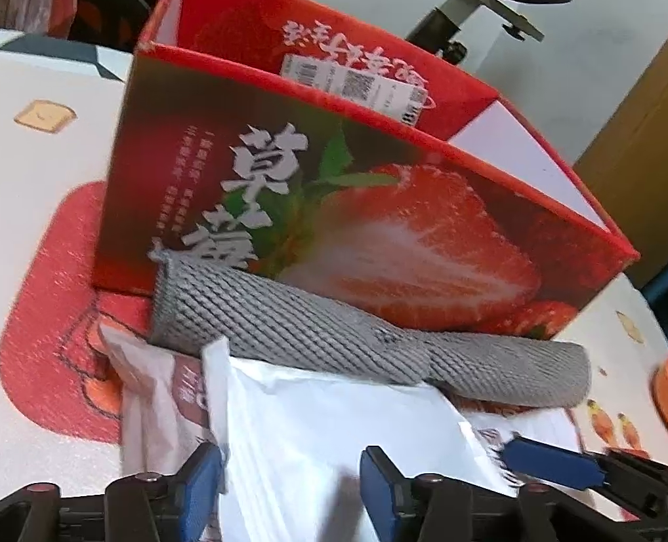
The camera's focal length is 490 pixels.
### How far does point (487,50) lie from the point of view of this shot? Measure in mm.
It's roughly 1138mm from the lens.

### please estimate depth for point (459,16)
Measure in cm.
82.6cm, roughly.

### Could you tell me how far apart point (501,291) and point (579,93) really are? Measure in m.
I get 0.727m.

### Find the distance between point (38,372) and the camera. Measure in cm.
Somewhere near 17.6cm.

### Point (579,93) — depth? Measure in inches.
It's roughly 31.2in from the lens.

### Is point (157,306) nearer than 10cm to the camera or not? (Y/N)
N

